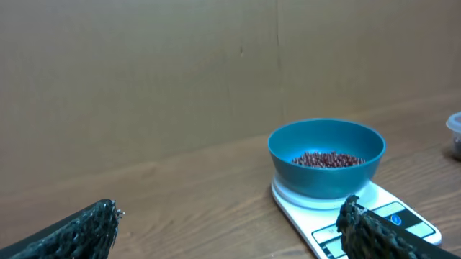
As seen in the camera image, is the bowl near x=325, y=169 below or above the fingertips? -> above
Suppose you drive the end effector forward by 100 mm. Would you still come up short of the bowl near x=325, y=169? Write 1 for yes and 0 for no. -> 1
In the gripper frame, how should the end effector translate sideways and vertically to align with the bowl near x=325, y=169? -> 118 mm right and 101 mm down
